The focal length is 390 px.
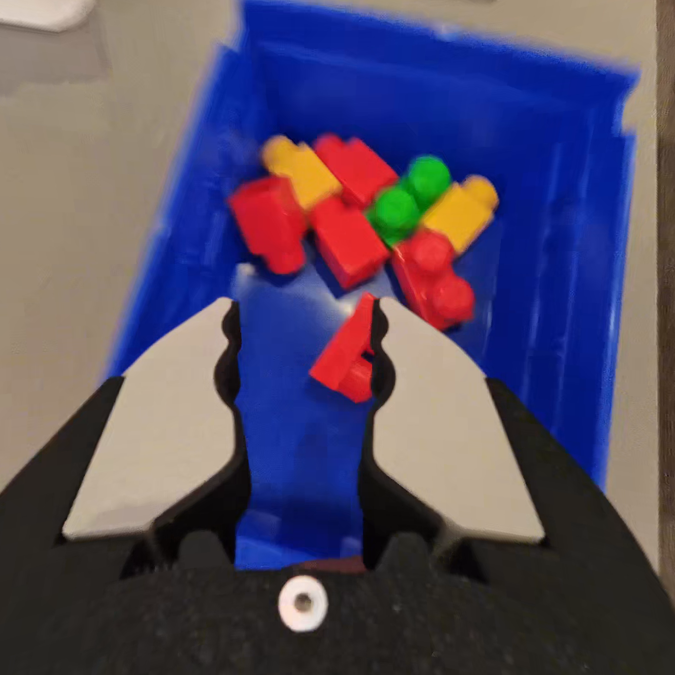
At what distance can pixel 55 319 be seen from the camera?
266 mm

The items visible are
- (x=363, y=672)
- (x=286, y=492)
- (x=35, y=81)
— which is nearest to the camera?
(x=363, y=672)

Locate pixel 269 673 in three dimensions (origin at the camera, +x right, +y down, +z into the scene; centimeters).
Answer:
(-0.8, 3.7, 4.4)

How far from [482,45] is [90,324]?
0.966 ft

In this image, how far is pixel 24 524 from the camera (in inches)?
2.28

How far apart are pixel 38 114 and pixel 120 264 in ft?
0.482

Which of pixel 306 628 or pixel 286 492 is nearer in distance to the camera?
pixel 306 628

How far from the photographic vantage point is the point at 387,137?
0.274m

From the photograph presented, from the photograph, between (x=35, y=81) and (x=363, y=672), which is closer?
(x=363, y=672)

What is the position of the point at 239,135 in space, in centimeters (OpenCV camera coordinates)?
(-6.1, -12.4, 23.3)

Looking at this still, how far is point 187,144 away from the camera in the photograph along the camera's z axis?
0.185 m

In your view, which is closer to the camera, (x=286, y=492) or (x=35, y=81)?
(x=286, y=492)

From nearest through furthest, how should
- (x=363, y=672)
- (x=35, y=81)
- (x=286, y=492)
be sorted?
(x=363, y=672)
(x=286, y=492)
(x=35, y=81)

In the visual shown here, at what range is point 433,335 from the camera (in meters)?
0.109

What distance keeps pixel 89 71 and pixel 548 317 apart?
0.385m

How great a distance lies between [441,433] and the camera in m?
0.080

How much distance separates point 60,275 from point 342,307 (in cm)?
20.7

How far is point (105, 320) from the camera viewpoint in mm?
269

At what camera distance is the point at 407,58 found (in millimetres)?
221

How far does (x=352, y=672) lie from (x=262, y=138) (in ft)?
0.955

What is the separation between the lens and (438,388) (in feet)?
0.298

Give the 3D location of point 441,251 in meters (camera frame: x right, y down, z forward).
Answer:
(0.063, -0.054, 0.248)

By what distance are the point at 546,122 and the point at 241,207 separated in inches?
7.47
